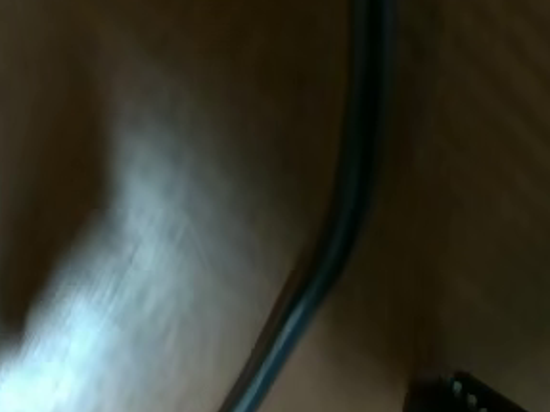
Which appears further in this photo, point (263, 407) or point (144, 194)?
point (263, 407)

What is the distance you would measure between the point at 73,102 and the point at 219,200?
0.077 feet

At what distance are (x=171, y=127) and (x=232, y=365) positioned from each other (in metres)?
0.041

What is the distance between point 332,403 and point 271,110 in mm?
52

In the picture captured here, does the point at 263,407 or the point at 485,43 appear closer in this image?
the point at 485,43

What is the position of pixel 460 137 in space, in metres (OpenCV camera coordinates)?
(0.024, -0.009, 0.083)

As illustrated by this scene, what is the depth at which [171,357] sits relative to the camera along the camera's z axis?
0.099m

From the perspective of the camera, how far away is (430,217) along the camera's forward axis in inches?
3.50

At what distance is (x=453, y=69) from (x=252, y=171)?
28 mm

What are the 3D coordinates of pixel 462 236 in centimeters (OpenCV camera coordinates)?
(2.6, 0.4, 9.1)

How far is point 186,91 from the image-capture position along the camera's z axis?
0.078 metres

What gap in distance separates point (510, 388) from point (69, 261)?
72mm

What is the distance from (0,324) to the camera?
94 mm

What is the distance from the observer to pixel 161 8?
0.073m

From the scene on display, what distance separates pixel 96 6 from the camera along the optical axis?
72 millimetres

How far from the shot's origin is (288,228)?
89mm

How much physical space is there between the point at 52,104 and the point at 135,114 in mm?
11

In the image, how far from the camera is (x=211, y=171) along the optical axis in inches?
3.30

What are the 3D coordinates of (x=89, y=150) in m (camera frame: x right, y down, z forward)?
(-0.025, -0.007, 0.081)

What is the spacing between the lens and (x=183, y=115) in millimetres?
80

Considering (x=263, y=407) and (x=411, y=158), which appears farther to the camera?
(x=263, y=407)
